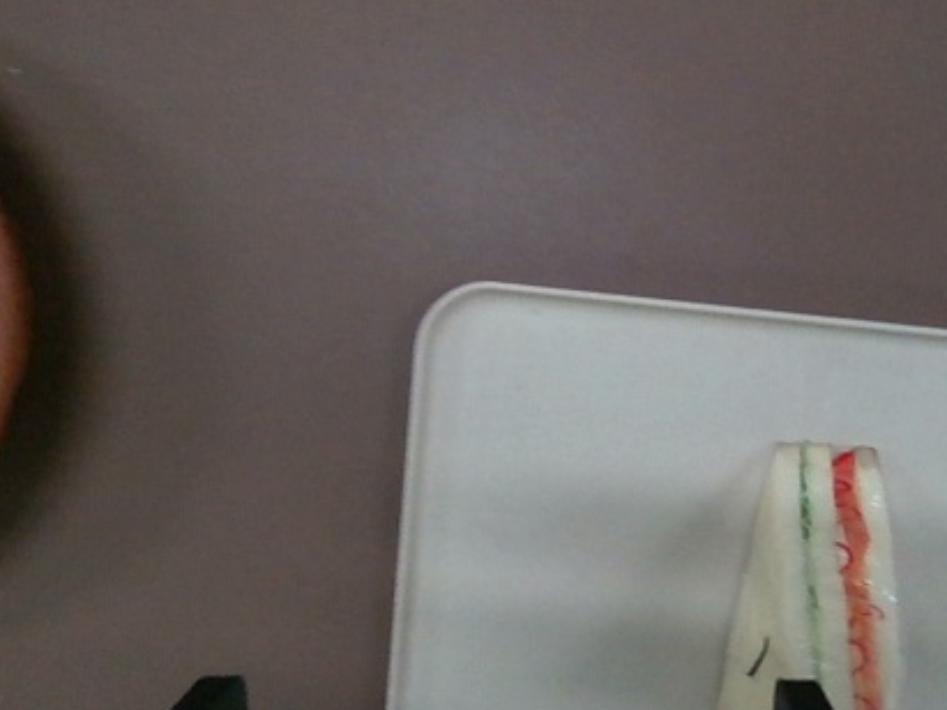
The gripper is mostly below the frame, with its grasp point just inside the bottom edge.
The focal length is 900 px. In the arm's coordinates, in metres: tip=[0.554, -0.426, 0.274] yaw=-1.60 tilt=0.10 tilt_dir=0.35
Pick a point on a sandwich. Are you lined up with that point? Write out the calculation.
Sandwich: at (821, 588)
Where the gripper would land: (577, 473)
Gap right in the image: about 0.104 m
Gap up in the image: about -0.043 m
Image right, in the arm's axes = (cos(yaw), sin(yaw)) = (cos(-1.60), sin(-1.60)) = (-0.029, -1.000)
Image up, in the arm's axes = (-sin(yaw), cos(yaw)) = (1.000, -0.029)
Move = gap right * image right + gap up * image up = 0.104 * (-0.029, -1.000) + (-0.043) * (1.000, -0.029) = (-0.046, -0.103) m
New position = tip + move = (0.554, -0.426) + (-0.046, -0.103) = (0.508, -0.529) m
Length of the move = sqrt((-0.046)^2 + (-0.103)^2) = 0.113 m
Lined up (within 0.02 m)? 0.113 >= 0.02, so no
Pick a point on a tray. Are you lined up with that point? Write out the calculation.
Tray: at (581, 531)
Where the gripper would land: (577, 473)
Gap right in the image: about 0.002 m
Gap up in the image: about -0.028 m
Image right, in the arm's axes = (cos(yaw), sin(yaw)) = (cos(-1.60), sin(-1.60)) = (-0.029, -1.000)
Image up, in the arm's axes = (-sin(yaw), cos(yaw)) = (1.000, -0.029)
Move = gap right * image right + gap up * image up = 0.002 * (-0.029, -1.000) + (-0.028) * (1.000, -0.029) = (-0.028, -0.001) m
New position = tip + move = (0.554, -0.426) + (-0.028, -0.001) = (0.526, -0.427) m
Length of the move = sqrt((-0.028)^2 + (-0.001)^2) = 0.028 m
Lined up (within 0.02 m)? 0.028 >= 0.02, so no
